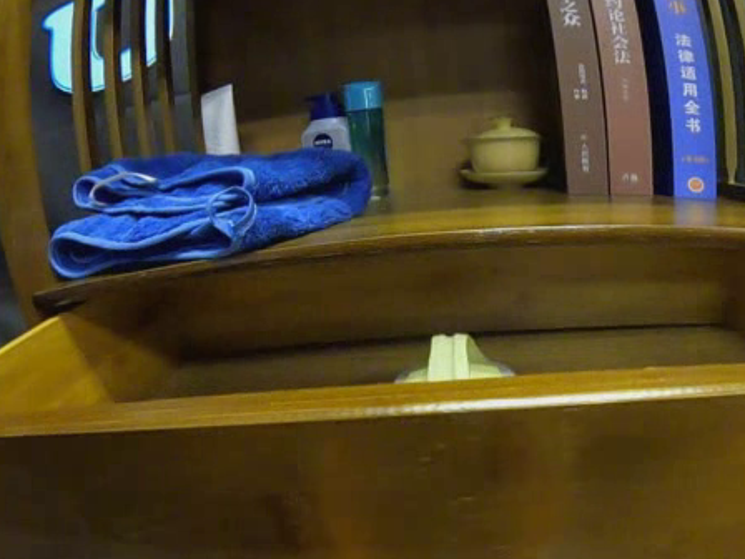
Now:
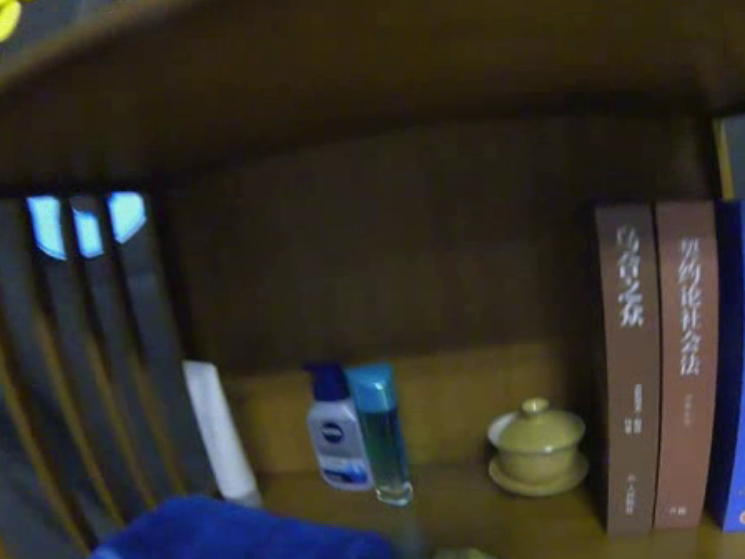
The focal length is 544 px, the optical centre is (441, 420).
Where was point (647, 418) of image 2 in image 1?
[592, 91]
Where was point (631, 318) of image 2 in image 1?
[570, 22]
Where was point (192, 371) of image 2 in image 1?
[209, 100]
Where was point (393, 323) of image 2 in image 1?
[383, 79]
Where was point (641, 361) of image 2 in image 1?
[582, 52]
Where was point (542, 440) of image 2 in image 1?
[507, 133]
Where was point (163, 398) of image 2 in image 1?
[180, 121]
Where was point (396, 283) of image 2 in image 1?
[389, 50]
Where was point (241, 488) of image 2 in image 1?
hidden
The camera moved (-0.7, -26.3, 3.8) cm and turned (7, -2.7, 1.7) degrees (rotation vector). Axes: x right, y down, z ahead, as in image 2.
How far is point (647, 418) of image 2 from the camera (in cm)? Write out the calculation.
In image 1: (592, 91)
Lens distortion: too large to triangulate
Depth ~ 34.6 cm
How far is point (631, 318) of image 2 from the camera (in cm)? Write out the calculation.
In image 1: (570, 22)
Lens distortion: too large to triangulate
Depth ~ 31.8 cm
